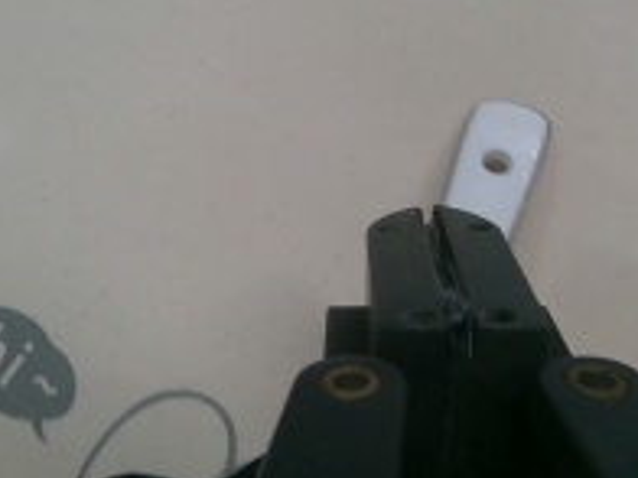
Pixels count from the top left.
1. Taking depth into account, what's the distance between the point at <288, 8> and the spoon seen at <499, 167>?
3 inches.
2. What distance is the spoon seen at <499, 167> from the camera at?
6 inches.
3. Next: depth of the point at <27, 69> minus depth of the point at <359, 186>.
1 inch.
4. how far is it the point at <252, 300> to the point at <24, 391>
2 inches.
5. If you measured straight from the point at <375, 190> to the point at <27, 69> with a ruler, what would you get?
4 inches.
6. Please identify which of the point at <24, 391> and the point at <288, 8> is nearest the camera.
The point at <24, 391>.
